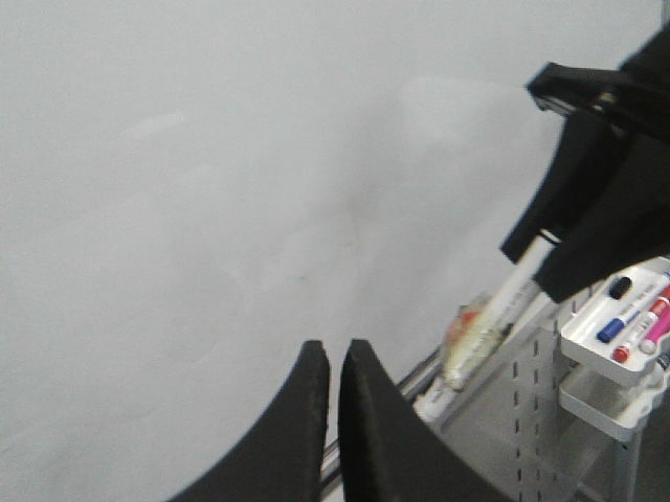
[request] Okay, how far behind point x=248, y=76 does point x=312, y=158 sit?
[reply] About 3.6 cm
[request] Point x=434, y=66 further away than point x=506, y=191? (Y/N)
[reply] N
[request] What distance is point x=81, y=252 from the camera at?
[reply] About 21.0 cm
